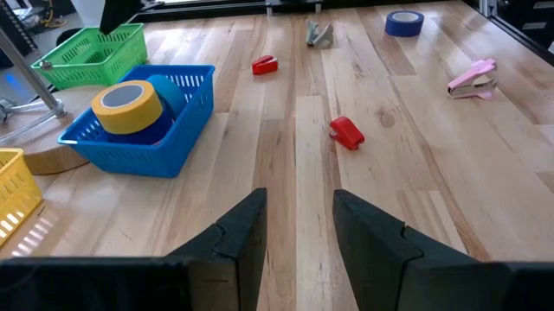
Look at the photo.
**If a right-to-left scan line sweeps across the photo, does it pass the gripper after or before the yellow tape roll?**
before

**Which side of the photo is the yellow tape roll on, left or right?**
left

